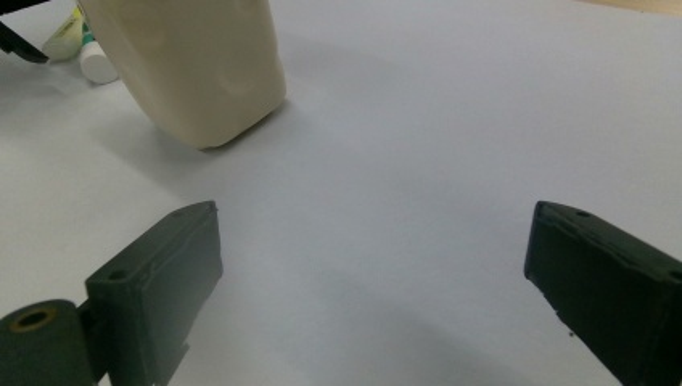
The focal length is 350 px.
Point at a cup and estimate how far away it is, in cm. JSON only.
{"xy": [193, 66], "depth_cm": 17.6}
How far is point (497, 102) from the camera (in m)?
0.228
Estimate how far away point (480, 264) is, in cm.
15.4
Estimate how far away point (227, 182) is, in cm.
20.3
